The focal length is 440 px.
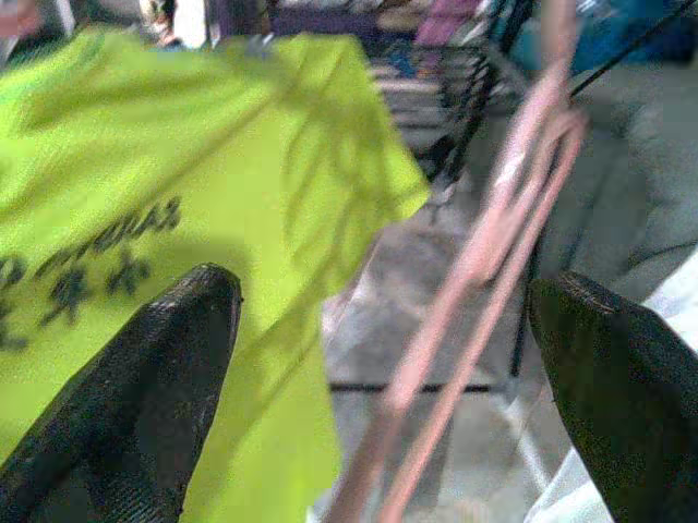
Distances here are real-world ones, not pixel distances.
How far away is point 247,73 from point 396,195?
0.186m

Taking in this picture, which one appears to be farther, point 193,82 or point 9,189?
point 193,82

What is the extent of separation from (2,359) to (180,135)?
109mm

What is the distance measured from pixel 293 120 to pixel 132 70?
4.32 inches

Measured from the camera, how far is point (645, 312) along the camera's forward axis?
7.6cm

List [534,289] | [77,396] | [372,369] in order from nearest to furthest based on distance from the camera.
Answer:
[77,396]
[534,289]
[372,369]

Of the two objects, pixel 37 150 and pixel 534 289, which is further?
pixel 37 150

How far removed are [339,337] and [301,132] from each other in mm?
757

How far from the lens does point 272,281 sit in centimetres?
27.1

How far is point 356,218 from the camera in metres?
0.341

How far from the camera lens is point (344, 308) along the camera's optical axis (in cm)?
104.9

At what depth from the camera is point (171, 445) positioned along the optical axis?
6.9 centimetres

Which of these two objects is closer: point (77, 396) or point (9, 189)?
point (77, 396)

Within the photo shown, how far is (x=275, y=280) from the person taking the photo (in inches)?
10.78

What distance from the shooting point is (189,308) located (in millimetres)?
77

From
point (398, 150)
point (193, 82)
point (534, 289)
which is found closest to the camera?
point (534, 289)

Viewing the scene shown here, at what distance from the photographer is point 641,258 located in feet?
2.132

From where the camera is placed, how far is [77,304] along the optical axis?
176 millimetres

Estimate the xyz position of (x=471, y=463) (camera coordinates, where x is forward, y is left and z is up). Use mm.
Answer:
(791, -220, -374)

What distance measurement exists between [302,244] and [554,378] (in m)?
0.216

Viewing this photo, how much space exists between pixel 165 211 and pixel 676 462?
196mm

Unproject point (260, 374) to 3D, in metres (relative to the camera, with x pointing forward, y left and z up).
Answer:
(0.301, 0.061, -0.081)

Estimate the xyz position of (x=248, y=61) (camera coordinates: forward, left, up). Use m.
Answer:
(0.230, 0.053, 0.102)
